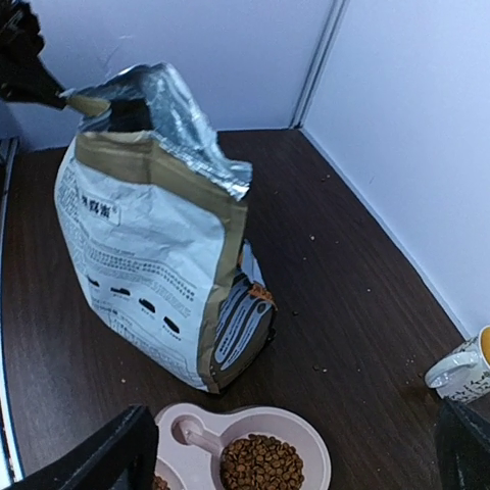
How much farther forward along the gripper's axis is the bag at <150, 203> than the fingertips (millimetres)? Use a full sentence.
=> The remaining forward travel before the fingers are even with the bag at <150, 203> is 129 mm.
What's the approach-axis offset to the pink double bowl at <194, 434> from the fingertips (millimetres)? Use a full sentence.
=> Measured along the approach axis, the fingertips are short of the pink double bowl at <194, 434> by 146 mm.
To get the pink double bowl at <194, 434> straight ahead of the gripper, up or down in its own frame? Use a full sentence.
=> In the gripper's own frame, pointing straight at the pink double bowl at <194, 434> requires the gripper to move down.
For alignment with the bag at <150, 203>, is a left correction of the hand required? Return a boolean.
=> True
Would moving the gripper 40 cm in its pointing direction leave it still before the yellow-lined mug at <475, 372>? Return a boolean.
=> False
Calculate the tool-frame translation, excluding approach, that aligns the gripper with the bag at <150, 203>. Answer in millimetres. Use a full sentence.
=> To center the bag at <150, 203> on the tool axis, the gripper moves 88 mm left and 29 mm up.
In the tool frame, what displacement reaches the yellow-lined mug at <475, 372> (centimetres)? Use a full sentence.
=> In the end effector's own frame, reaching the yellow-lined mug at <475, 372> takes a move of 24.9 cm right, 23.6 cm down and 23.8 cm forward.
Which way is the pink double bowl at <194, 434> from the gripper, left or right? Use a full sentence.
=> To center on the pink double bowl at <194, 434>, the arm must translate left.
